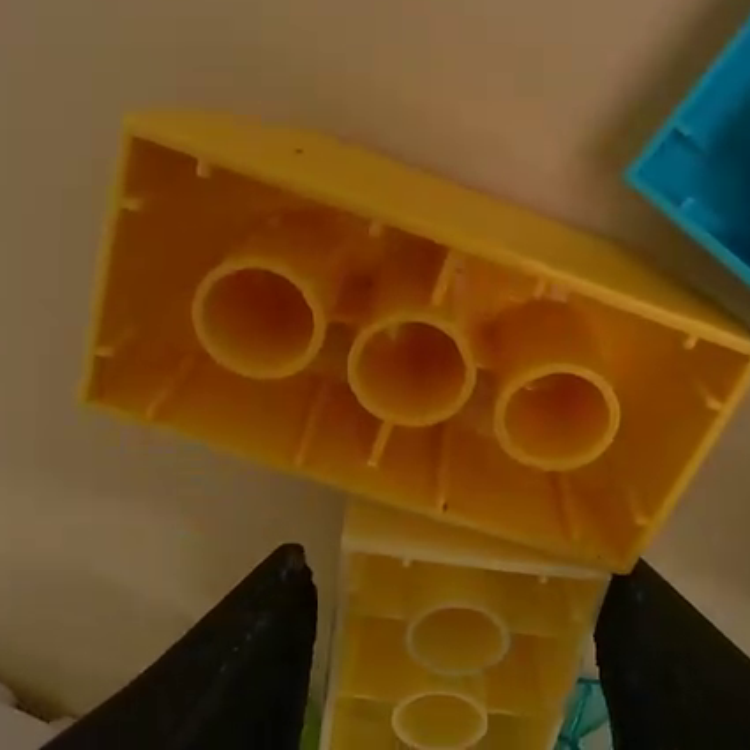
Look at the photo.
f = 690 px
A person facing toward the camera: which side of the teal block near column 749, row 115 is the long yellow block near column 397, row 200 on for them, left or right?

Right.

A tight bounding box around the teal block near column 749, row 115 must grow to also include the long yellow block near column 397, row 200. Which side edge has to be pushed outward, the left or right one?

Left.

